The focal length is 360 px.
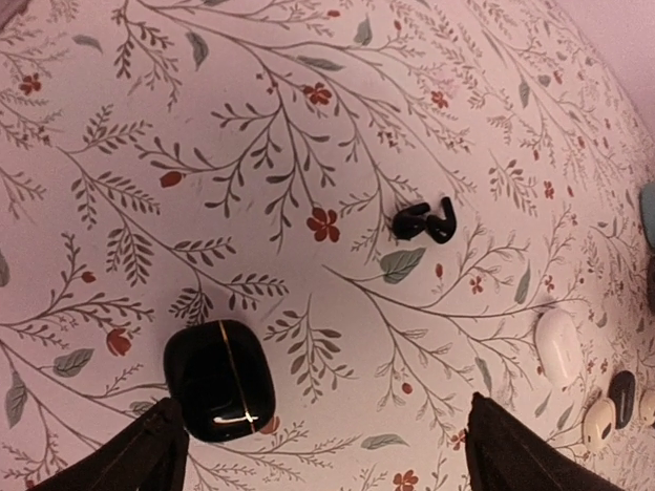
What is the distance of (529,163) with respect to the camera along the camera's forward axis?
255 millimetres

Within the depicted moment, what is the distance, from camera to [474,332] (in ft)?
0.697

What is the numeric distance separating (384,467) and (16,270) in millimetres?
221

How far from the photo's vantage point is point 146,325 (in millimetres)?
146

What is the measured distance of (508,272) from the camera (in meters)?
0.230

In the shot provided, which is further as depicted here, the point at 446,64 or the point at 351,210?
the point at 446,64

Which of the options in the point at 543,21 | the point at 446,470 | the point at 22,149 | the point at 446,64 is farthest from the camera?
the point at 543,21

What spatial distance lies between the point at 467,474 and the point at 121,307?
238mm

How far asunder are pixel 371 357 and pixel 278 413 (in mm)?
57

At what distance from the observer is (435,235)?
0.199m

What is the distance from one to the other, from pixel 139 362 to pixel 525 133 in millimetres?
313

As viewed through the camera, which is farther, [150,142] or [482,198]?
[482,198]

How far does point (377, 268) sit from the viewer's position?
191 mm

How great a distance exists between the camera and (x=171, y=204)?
15.6cm

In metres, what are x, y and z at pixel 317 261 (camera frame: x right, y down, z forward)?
(-0.005, 0.008, 0.179)

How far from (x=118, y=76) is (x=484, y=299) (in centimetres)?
25.5

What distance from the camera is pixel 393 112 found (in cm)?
20.9

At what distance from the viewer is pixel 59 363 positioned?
0.417 feet

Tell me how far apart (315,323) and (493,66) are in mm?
254

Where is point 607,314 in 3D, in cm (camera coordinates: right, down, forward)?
(28.6, 7.1, 28.6)

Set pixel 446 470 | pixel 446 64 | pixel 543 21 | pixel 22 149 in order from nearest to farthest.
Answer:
pixel 22 149
pixel 446 470
pixel 446 64
pixel 543 21

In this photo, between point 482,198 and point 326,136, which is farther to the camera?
point 482,198

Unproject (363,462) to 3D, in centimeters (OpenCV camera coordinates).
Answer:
(2.0, 12.2, 17.6)
